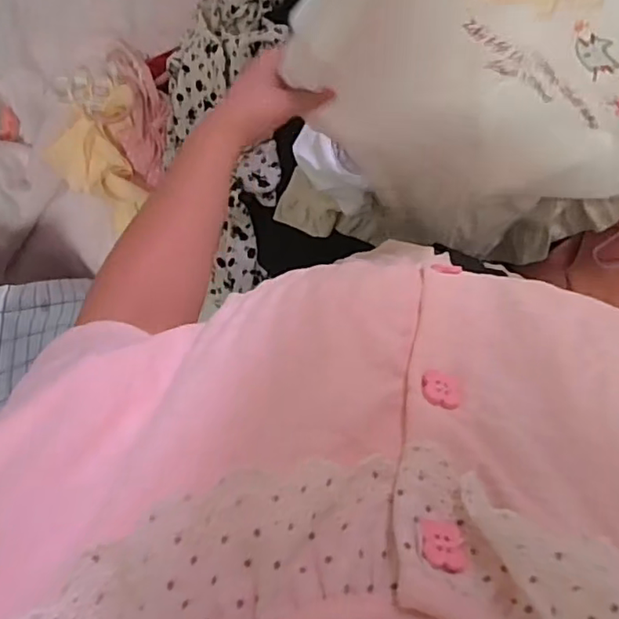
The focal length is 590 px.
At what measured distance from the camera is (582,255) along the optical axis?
2.634ft

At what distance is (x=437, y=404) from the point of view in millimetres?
239

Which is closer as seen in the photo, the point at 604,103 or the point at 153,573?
the point at 153,573

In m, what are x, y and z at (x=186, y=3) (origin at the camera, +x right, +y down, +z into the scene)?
(-0.193, -0.483, 0.856)

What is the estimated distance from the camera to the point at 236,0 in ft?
2.689

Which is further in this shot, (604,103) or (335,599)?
(604,103)

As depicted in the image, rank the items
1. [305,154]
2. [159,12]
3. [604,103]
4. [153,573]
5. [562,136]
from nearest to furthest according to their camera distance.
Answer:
[153,573]
[604,103]
[562,136]
[305,154]
[159,12]

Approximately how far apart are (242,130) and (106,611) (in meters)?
0.381

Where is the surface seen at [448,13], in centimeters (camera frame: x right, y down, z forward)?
(10.6, -23.1, 43.2)

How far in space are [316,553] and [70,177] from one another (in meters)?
0.842

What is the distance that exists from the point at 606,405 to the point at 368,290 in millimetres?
107

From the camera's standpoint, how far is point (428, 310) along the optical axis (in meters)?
0.273

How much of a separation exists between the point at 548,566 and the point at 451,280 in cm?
14.3

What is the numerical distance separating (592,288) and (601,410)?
0.650 m

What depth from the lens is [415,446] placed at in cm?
22.3

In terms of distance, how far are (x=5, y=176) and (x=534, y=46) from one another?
0.771m

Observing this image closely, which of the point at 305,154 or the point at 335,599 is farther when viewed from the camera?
the point at 305,154

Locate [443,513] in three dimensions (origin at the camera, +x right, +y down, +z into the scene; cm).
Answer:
(4.5, 6.7, 21.2)

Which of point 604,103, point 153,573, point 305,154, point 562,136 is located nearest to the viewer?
point 153,573

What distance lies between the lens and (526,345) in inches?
10.21

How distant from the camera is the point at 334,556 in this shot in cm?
19.7

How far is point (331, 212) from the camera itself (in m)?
0.783

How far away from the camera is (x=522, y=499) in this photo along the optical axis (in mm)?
213
